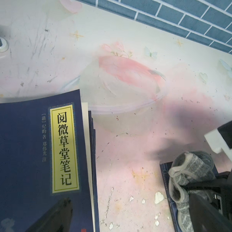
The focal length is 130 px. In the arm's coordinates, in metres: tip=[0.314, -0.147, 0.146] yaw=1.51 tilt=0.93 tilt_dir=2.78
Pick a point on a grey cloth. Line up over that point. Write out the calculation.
Grey cloth: pixel (190, 170)
Spot straight below the gripper: (100, 189)
Gap right in the picture ≈ 0.129 m
Gap up in the picture ≈ 0.025 m
Picture right, in the arm's axes = (cos(yaw), sin(yaw)) = (cos(1.51), sin(1.51)) = (0.061, 0.998)
Picture up, in the arm's axes = (-sin(yaw), cos(yaw)) = (-0.998, 0.061)
Move = gap right × picture right + gap up × picture up = 0.129 × (0.061, 0.998) + 0.025 × (-0.998, 0.061) = (-0.017, 0.130) m
Goal = tip + move = (0.314, -0.147) + (-0.017, 0.130) = (0.297, -0.017) m
Length of the move = √((-0.017)² + 0.130²) = 0.131 m
Lined up before the move (within 0.02 m)? 0.131 ≥ 0.02, so no
